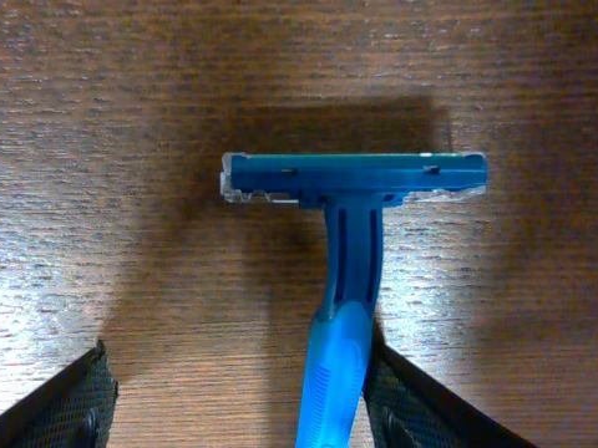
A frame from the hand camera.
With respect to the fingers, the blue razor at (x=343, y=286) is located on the right.
